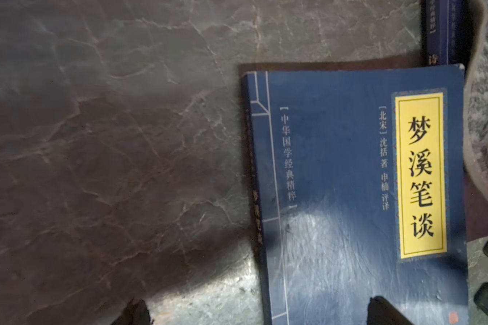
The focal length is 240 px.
> If you cut the photo in half but wanted to keep the book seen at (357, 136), which half would you keep, left or right?
Right
> If something struck the book on its left as seen in the photo, would the book move toward the edge or the middle of the frame?
The edge
